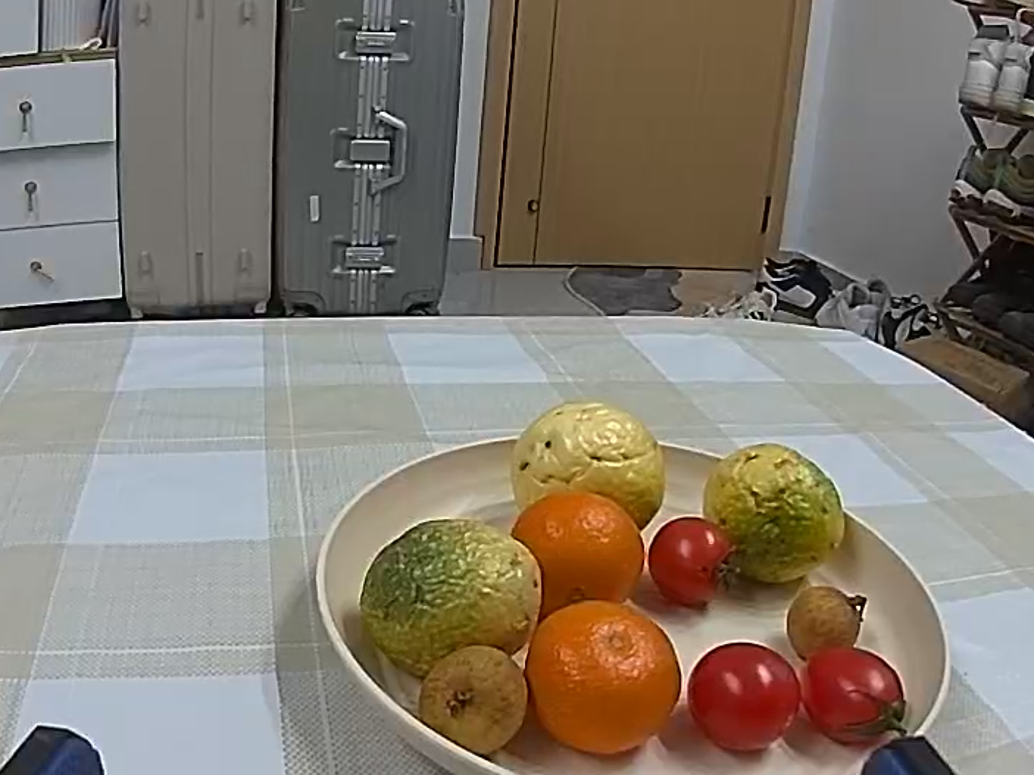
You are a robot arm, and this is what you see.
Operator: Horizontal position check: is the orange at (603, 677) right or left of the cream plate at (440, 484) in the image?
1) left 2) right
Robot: 2
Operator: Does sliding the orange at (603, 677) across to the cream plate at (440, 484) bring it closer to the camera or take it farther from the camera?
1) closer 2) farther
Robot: 2
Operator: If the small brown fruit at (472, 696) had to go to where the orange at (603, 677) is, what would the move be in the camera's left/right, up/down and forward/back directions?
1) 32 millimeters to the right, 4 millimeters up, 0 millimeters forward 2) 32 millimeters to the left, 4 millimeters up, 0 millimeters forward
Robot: 1
